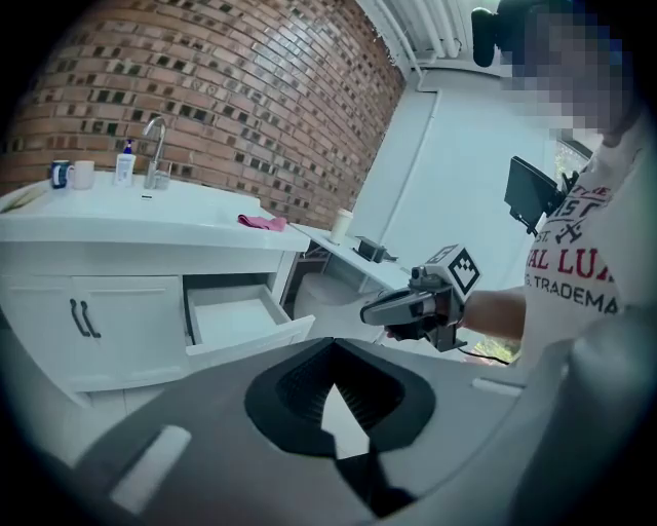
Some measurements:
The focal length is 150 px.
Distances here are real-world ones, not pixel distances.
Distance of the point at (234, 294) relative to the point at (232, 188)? 60.8 centimeters
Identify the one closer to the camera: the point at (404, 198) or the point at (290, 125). the point at (290, 125)
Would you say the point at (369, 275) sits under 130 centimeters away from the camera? yes
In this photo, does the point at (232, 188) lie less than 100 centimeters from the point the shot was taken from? yes
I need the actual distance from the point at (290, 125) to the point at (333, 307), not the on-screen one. 113.3 centimeters
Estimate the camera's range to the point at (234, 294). 45.8 centimeters
